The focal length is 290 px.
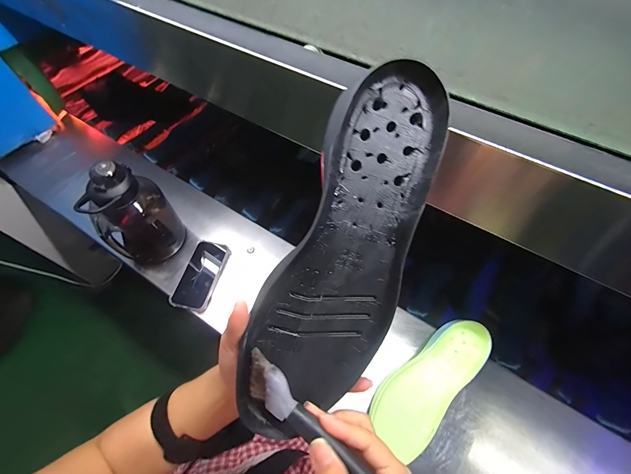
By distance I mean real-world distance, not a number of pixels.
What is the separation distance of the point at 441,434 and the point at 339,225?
1.513 feet

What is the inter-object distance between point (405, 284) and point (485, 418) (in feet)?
0.909

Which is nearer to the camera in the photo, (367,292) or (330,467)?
(330,467)

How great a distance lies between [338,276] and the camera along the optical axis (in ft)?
0.815

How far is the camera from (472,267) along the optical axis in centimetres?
66.3

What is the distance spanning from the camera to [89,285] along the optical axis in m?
1.229

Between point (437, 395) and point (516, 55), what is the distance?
0.495 meters

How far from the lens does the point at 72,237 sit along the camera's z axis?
3.523ft

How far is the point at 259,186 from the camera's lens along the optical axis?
0.747m

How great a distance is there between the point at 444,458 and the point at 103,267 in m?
1.341

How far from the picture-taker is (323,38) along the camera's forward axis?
0.336 metres

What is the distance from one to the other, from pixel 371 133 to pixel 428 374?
0.454m

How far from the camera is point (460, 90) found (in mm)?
287

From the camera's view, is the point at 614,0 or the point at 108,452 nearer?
the point at 108,452

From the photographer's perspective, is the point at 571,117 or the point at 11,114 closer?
the point at 571,117

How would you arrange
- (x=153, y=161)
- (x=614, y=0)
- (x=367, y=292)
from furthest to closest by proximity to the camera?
(x=153, y=161), (x=614, y=0), (x=367, y=292)

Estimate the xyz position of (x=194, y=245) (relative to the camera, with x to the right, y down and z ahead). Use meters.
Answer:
(-0.276, 0.020, 0.668)

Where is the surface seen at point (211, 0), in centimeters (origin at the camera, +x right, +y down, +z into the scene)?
(-13.8, -31.4, 38.9)

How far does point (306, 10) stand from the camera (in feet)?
1.235

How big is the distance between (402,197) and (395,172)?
2.1cm

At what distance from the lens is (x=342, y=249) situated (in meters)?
0.244

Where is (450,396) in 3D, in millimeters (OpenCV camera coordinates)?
(224, 266, 487)

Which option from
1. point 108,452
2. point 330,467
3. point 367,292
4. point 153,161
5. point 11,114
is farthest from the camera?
point 11,114
